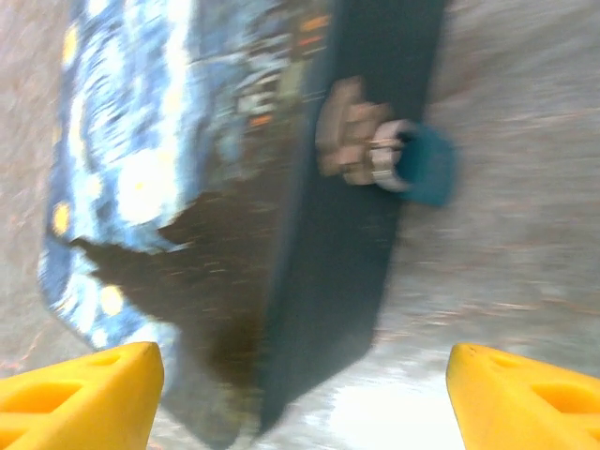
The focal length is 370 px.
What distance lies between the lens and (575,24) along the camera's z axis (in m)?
0.113

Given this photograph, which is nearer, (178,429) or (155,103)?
(155,103)

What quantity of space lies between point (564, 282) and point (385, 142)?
0.073 metres

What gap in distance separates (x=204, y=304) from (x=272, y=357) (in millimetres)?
23

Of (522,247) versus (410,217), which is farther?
(410,217)

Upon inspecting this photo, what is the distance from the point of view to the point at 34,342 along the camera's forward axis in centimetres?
34.4

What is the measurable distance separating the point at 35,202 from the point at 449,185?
0.381 metres

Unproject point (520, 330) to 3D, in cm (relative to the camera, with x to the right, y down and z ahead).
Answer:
(7.1, 3.5, 11.9)

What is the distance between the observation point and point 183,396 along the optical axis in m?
0.099

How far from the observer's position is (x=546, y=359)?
0.376 feet

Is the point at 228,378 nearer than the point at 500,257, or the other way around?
the point at 228,378

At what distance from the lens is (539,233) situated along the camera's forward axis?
11.7cm

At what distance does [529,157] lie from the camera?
0.119m

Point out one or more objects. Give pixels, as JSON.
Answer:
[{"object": "metal hasp", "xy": [352, 141]}, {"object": "small dark teal-blue padlock", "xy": [427, 167]}]

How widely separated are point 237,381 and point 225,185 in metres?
0.047

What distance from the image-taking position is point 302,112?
0.079 m

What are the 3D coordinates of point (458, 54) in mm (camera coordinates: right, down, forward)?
(56, -61, 132)

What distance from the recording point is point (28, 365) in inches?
13.77
